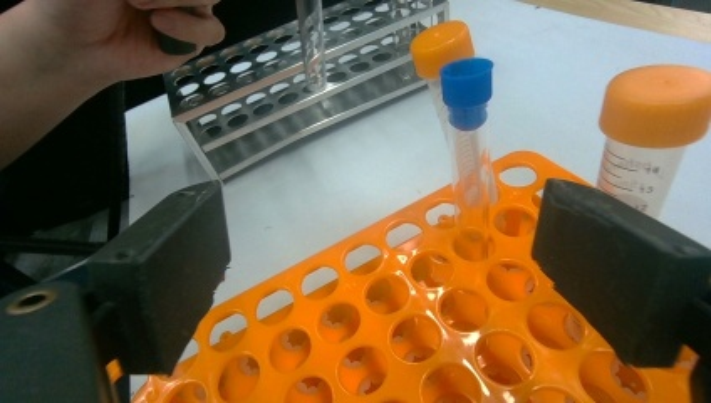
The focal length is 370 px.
Input: Where along the depth axis is the point at x=627, y=234, counting from the camera?
[a] 3.8 centimetres [b] 6.8 centimetres
Output: [b] 6.8 centimetres
Input: Estimate the camera's range to the point at x=594, y=59.
[a] 146.2 centimetres [b] 15.4 centimetres [c] 69.0 centimetres [d] 32.5 centimetres
Output: [d] 32.5 centimetres
Input: In this image, is the point at x=341, y=272 over 8 centimetres away from the camera?
[a] Yes [b] No
Output: [a] Yes
